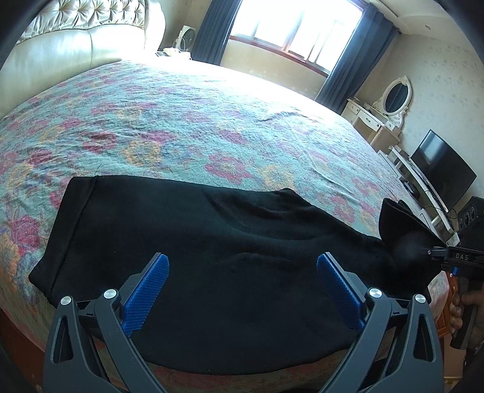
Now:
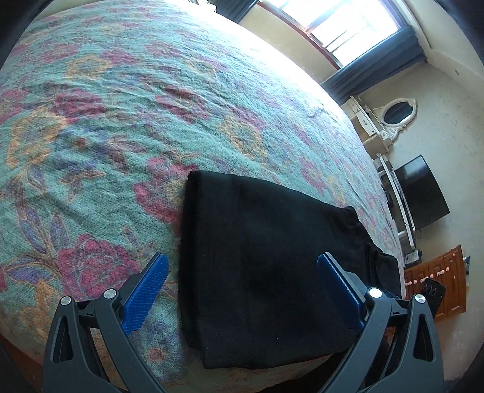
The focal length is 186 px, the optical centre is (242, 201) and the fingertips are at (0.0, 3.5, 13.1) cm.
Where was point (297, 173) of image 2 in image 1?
[197, 169]
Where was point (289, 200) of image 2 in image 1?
[141, 186]
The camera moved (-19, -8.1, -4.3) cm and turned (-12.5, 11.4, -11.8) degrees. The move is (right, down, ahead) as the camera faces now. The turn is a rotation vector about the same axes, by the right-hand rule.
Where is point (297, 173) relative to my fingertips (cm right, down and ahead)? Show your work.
Same point in image 1: (197, 169)
Lens distortion: small
Corrected for the turn = (197, 169) rotated by (12.5, -11.4, 11.8) degrees = (164, 107)
Shift in x = 164 - 297 = -133 px
Pixels from centre = 164 - 242 = -78 px
Depth = (focal length · move right - pixels from centre · move ahead) / shift = (186 · (-19) - (-78) · (-4.3)) / (-133) = (-3534 - 335.4) / (-133) = -3869.4 / (-133) = 29.1 cm
Right of the camera ≈ 8.9 cm
Down from the camera ≈ -4.5 cm
Offset = (right, down, depth) - fingertips = (8.9, -4.5, 29.1) - (0.0, 3.5, 13.1) = (8.9, -8.0, 16.0) cm
Between the fingers? no
